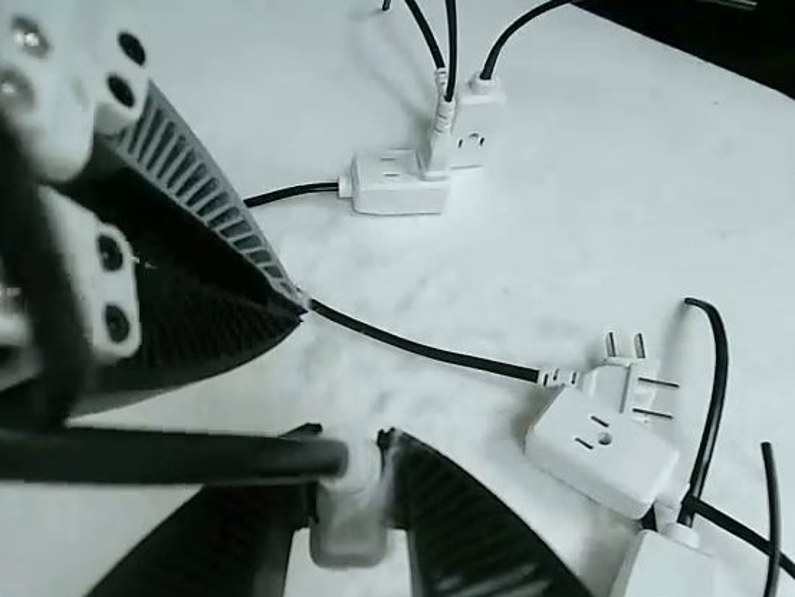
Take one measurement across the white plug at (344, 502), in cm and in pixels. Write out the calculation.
True size ≈ 1.3 cm
Endpoints: (316, 502), (388, 504)
Size in the image = sqrt((388 - 316)^2 + (504 - 502)^2) = 72 px
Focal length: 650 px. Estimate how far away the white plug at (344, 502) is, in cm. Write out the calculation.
Depth = focal length * true size / size in the image = 650 * 1.3 / 72 = 11.7 cm
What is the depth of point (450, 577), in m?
0.089
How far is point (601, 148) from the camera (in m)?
0.367
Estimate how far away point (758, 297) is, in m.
0.309
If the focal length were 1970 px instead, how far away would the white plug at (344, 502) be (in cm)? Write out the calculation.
Depth = focal length * true size / size in the image = 1970 * 1.3 / 72 = 35.6 cm
